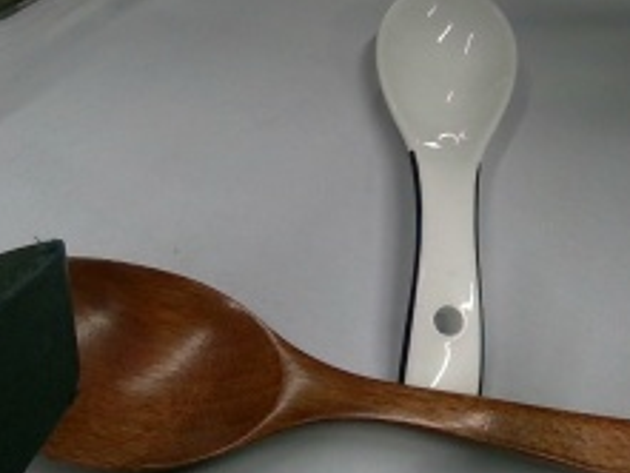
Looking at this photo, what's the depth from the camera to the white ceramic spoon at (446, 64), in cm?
approx. 18.3 centimeters
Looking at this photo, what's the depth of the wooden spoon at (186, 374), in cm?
approx. 12.5 centimeters
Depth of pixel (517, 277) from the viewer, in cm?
approx. 15.4 centimeters
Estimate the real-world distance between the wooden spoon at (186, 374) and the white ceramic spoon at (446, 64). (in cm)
approx. 11.7 centimeters
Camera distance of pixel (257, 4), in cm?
approx. 21.7 centimeters
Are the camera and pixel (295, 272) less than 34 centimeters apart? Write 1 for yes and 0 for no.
1
